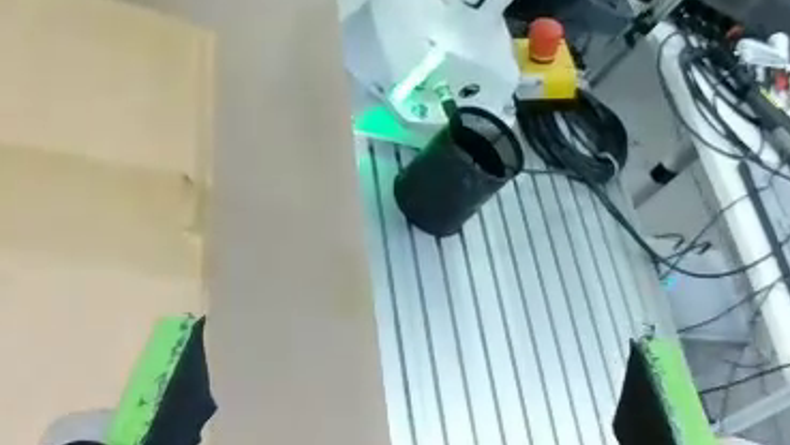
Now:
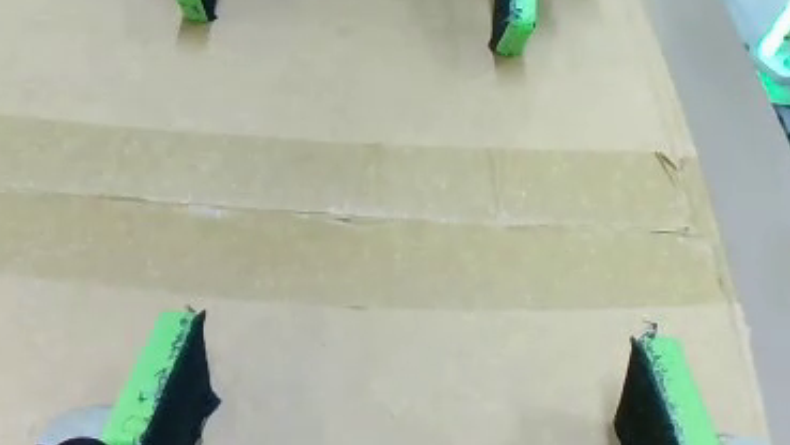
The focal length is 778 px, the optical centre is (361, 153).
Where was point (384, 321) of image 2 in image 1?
out of view
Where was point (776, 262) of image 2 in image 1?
[317, 273]
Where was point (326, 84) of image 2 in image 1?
out of view
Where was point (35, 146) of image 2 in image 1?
out of view
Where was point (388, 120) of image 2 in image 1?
out of view
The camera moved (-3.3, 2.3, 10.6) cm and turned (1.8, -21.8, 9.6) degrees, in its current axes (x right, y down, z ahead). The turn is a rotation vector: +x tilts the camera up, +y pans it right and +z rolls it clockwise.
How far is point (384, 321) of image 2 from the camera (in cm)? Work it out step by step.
Match in image 1: out of view, so can't triangulate
Depth ≈ 16.6 cm
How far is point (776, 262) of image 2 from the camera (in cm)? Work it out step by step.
Match in image 1: (317, 273)
Lens distortion: too large to triangulate
Depth ≈ 31.4 cm
